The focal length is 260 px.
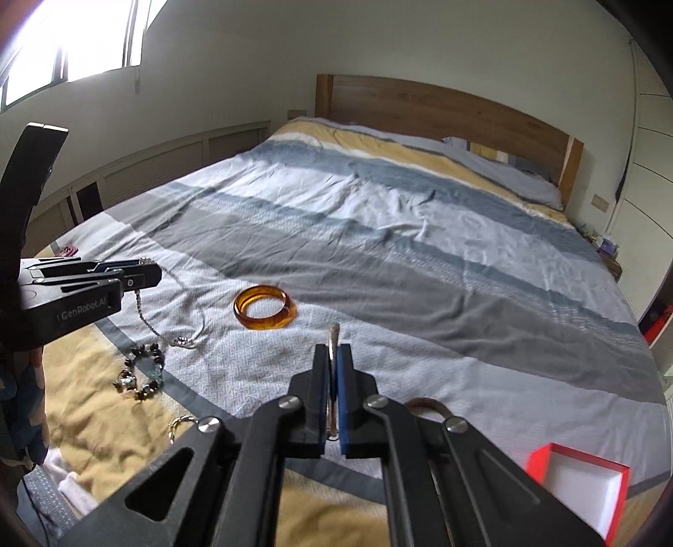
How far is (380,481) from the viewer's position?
176 mm

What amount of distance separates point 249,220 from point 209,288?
0.218 m

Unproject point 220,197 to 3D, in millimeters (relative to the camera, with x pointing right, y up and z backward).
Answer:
(-295, 224, -607)

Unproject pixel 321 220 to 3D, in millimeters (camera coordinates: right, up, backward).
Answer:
(-24, 133, -538)

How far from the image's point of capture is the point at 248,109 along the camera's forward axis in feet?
5.043

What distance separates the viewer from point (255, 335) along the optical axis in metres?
0.292

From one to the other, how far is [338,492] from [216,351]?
0.658 ft

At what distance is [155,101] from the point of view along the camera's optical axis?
0.871 metres

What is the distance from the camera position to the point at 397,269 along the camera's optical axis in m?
0.423

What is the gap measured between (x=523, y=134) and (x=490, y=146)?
0.843 feet

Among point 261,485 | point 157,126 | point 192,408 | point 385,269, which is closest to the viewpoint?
point 261,485

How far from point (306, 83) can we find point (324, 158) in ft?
3.537

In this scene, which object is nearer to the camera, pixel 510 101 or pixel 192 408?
pixel 192 408

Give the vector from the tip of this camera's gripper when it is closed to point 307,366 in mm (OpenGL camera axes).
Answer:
(-29, -55, -143)

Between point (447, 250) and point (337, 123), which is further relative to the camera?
point (337, 123)

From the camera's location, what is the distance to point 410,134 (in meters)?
1.397

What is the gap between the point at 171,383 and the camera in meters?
0.231

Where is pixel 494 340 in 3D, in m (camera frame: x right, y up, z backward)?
(0.231, -0.082, -0.312)

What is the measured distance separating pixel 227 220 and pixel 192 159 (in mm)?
1230

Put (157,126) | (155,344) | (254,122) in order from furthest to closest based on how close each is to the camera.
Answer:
(254,122)
(157,126)
(155,344)

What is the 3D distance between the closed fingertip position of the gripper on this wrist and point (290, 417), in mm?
57

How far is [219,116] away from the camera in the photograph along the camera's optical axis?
4.403ft

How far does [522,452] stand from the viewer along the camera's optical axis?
180mm

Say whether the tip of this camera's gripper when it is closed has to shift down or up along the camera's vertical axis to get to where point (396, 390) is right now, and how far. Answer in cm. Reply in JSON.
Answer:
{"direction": "down", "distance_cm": 7.8}

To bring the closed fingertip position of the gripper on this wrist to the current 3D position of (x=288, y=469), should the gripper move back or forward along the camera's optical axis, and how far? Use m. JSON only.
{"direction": "forward", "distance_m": 0.051}

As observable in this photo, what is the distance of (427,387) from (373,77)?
70.00 inches
